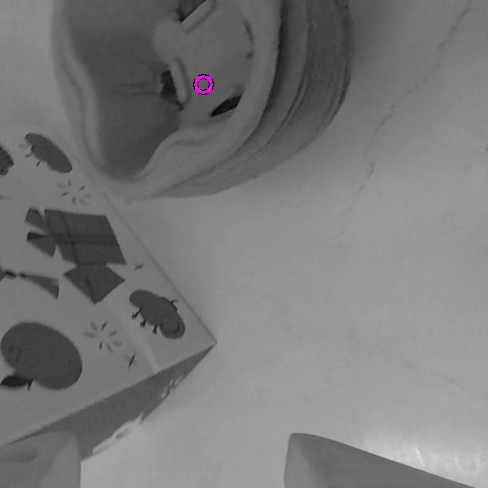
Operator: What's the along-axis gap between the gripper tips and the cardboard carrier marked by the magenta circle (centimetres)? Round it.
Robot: 15cm
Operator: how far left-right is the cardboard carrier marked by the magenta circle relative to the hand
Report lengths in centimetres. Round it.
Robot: right: 1cm
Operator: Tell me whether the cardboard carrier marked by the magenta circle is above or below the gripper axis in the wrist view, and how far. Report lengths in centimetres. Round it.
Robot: up: 6cm
